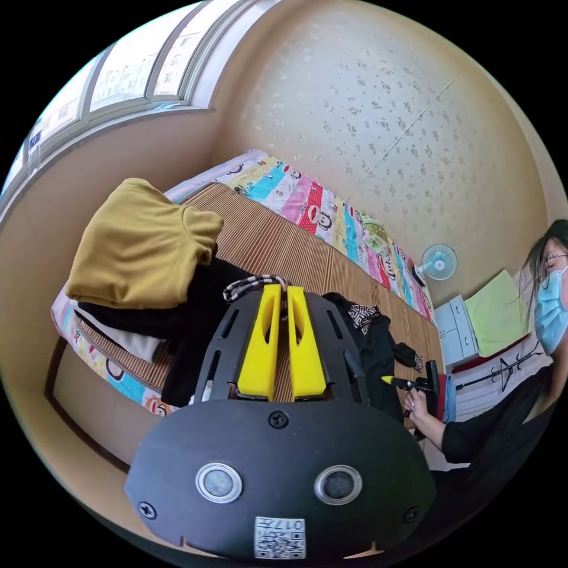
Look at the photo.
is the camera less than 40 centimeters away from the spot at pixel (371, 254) Nope
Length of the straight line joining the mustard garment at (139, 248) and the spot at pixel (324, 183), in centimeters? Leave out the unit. 146.9
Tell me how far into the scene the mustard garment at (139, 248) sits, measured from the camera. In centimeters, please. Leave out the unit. 21.0
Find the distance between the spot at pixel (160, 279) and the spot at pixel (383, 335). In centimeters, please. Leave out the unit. 83.3
